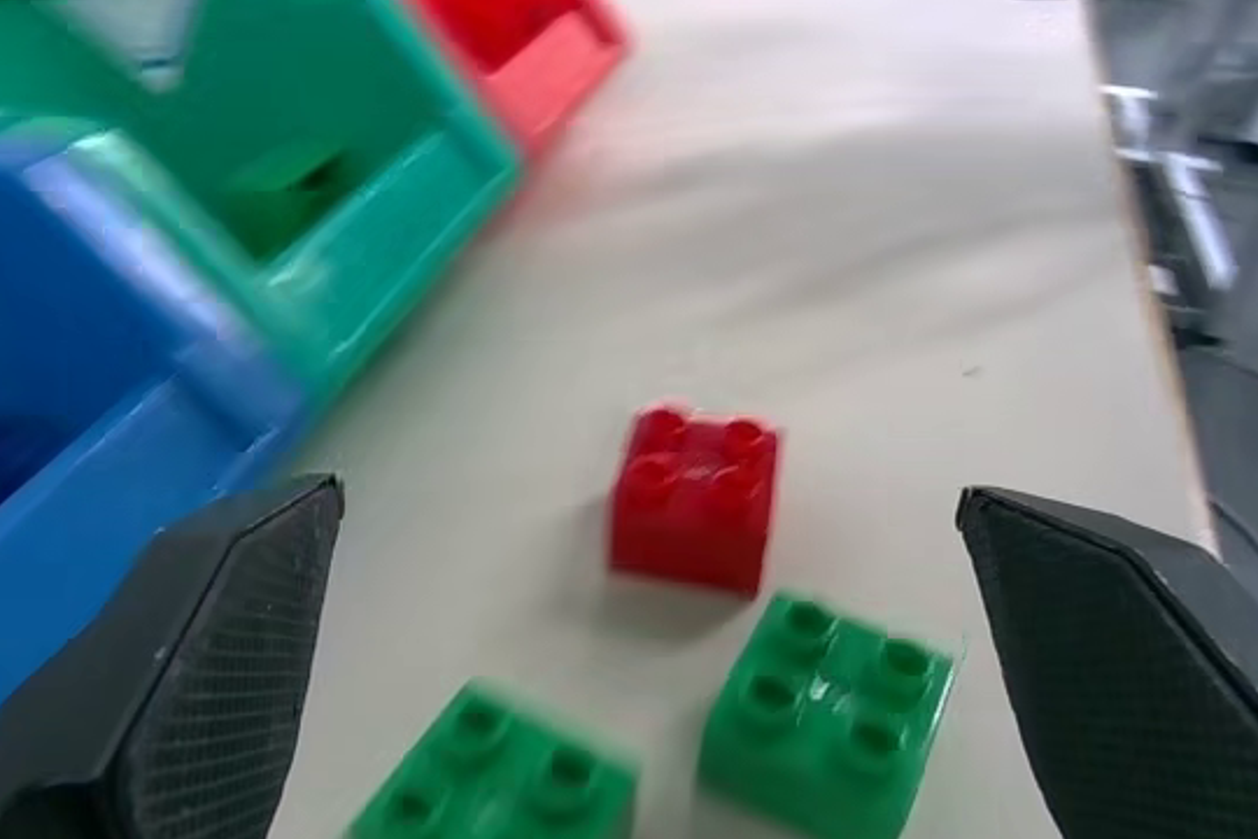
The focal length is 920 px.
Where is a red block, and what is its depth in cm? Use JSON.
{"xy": [695, 495], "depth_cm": 18.7}
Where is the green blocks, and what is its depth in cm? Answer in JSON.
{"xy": [492, 828], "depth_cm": 13.2}
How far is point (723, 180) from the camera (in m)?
0.333
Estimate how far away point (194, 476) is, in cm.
16.3
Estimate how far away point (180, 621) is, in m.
0.066
